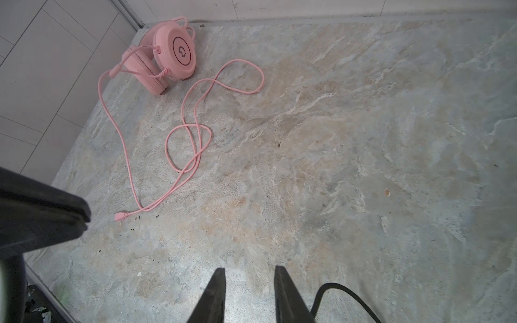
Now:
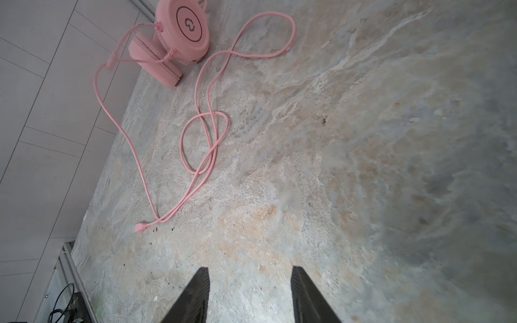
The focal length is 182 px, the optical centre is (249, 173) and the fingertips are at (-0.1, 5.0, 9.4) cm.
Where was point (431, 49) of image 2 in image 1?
[334, 115]
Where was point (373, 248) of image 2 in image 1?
[300, 221]
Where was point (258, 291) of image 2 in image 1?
[231, 253]
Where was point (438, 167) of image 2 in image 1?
[332, 178]
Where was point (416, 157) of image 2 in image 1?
[323, 172]
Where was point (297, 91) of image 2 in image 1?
[263, 122]
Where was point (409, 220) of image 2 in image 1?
[318, 205]
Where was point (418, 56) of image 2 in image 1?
[328, 117]
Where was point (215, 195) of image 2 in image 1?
[198, 189]
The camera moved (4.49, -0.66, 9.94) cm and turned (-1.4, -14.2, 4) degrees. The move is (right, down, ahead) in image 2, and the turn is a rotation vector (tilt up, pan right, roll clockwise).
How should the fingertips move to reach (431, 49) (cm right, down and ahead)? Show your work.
In image 1: (334, 115)
Lens distortion: small
With the camera's turn undone = (334, 115) rotated by (1.4, 14.2, -4) degrees = (393, 91)
Disparity in y = 91 - 49 = 42 px
Pixels from centre = 91 - 173 = -82 px
Depth = (focal length * move down - pixels from centre * move ahead) / disparity = (182 * (-0.66) - (-82) * 9.94) / 42 = (-120.12 - (-815.08)) / 42 = 694.96 / 42 = 16.5 cm
Right of the camera ≈ 16.5 cm
Down from the camera ≈ -10.6 cm
From the fingertips = (right, down, depth) - fingertips = (16.5, -10.6, 16.5) - (-0.1, 5.0, 9.4) = (16.6, -15.6, 7.1) cm
Between the fingers? no
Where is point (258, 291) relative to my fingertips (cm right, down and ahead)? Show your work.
In image 1: (231, 253)
Lens distortion: small
With the camera's turn undone = (231, 253) rotated by (1.4, 14.2, -4) degrees = (282, 248)
Disparity in y = 248 - 291 = -43 px
Pixels from centre = 248 - 173 = 75 px
Depth = (focal length * move down - pixels from centre * move ahead) / disparity = (182 * (-0.66) - 75 * 9.94) / (-43) = (-120.12 - 745.5) / (-43) = -865.62 / (-43) = 20.1 cm
Right of the camera ≈ 1.1 cm
Down from the camera ≈ 12.1 cm
From the fingertips = (right, down, depth) - fingertips = (1.1, 12.1, 20.1) - (-0.1, 5.0, 9.4) = (1.2, 7.1, 10.7) cm
Between the fingers? no
